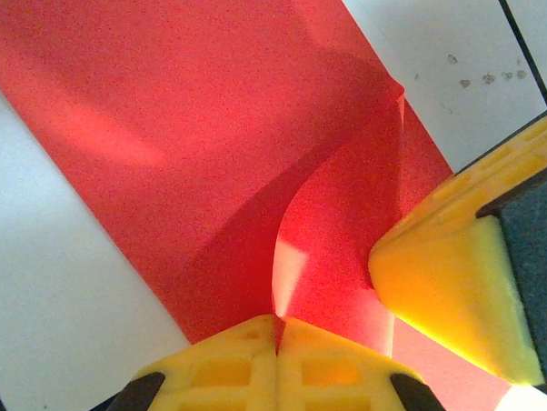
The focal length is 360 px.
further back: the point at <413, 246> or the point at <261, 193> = The point at <261, 193>
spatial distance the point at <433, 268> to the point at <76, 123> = 8.9 cm
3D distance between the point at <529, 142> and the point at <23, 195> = 11.8 cm
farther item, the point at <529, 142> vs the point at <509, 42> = The point at <509, 42>
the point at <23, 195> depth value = 8.1 cm
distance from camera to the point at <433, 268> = 7.5 cm
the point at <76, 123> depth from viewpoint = 8.6 cm
